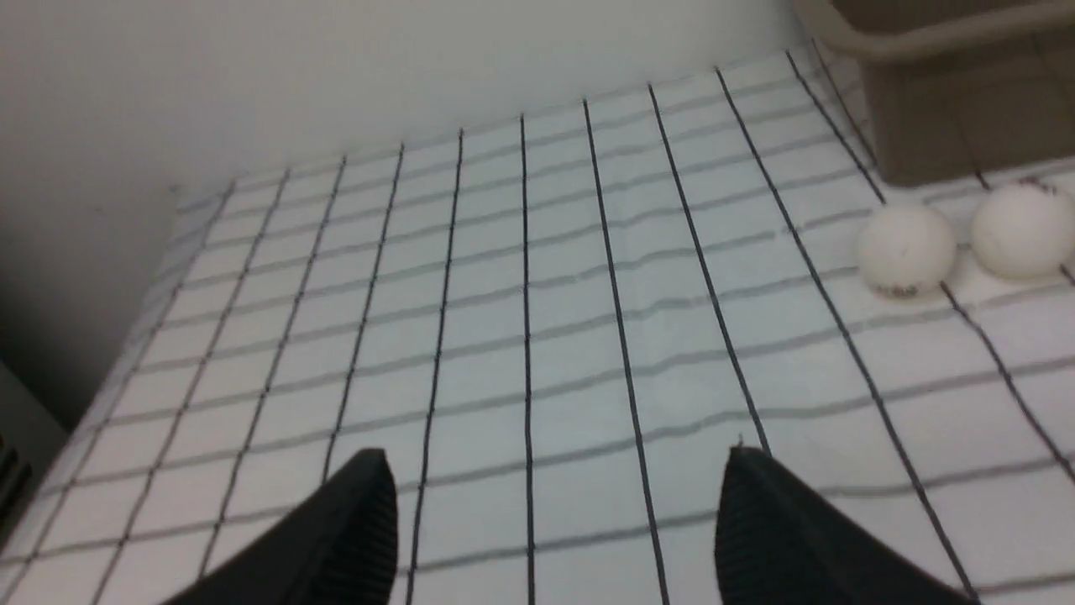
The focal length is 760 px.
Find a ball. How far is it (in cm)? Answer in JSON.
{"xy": [904, 238], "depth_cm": 32.0}
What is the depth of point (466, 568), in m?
0.288
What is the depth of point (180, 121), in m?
0.574
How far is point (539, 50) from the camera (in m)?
0.541
